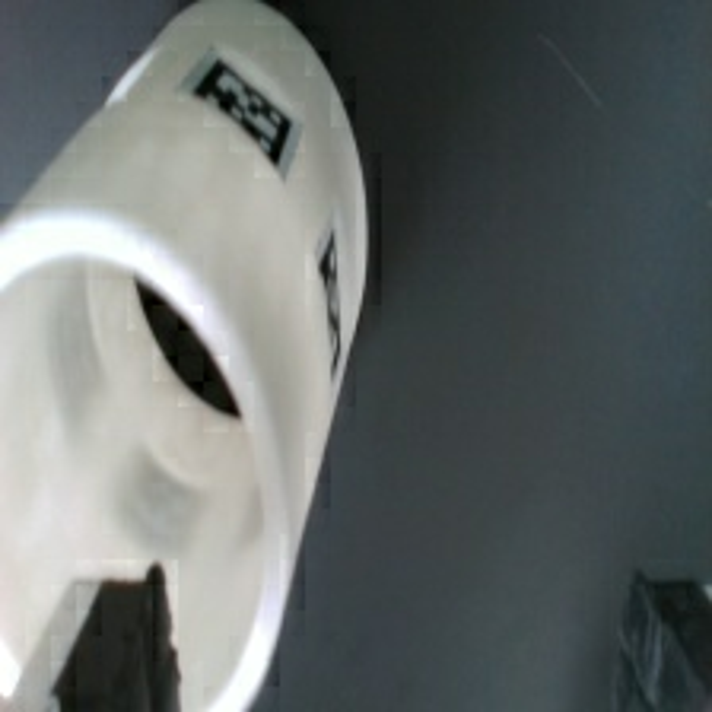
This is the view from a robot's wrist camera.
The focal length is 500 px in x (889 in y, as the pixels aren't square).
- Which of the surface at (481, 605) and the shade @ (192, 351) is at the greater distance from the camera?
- the surface at (481, 605)
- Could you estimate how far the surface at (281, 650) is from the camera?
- about 22 cm
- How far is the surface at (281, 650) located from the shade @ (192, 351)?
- about 9 cm
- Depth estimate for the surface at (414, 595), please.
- about 21 cm
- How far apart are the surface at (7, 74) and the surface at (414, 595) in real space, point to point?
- about 18 cm
